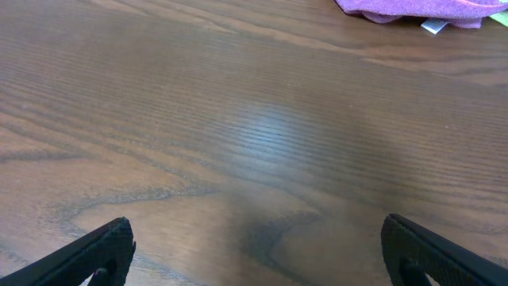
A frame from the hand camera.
(1) With 10 centimetres more along my pointing direction, would I still be short of the purple cloth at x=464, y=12? Write 1 for yes and 0 for no.
Solution: 1
(2) Figure out the distance from the fingertips to the small white tag at x=432, y=25. Tell me briefly.
Solution: Around 36 centimetres to the small white tag at x=432, y=25.
(3) The purple cloth sideways from the fingers: how far? Tell me briefly.
Solution: Best guess: 23 centimetres right.
